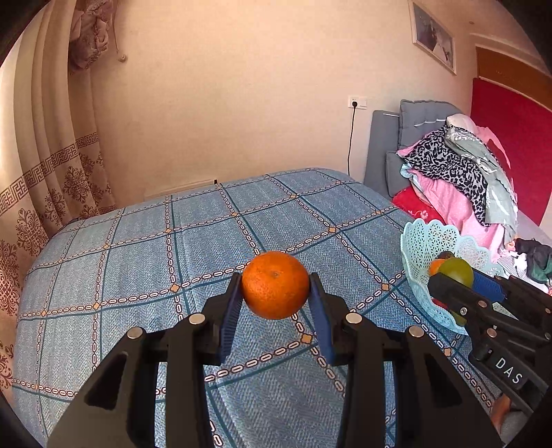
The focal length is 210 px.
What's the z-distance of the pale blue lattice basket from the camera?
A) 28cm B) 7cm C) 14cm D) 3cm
A
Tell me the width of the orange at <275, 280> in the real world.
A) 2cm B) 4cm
B
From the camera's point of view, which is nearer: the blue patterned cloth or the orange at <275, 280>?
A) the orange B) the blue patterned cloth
A
